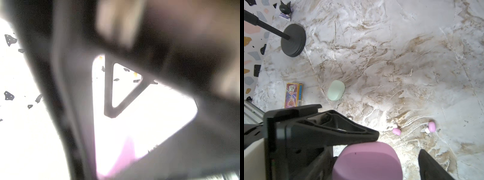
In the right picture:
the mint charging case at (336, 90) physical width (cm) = 4.6
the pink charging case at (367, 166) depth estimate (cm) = 8.7
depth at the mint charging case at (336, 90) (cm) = 31.4
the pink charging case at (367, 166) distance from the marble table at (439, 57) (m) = 0.273
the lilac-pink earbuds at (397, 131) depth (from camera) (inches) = 10.5
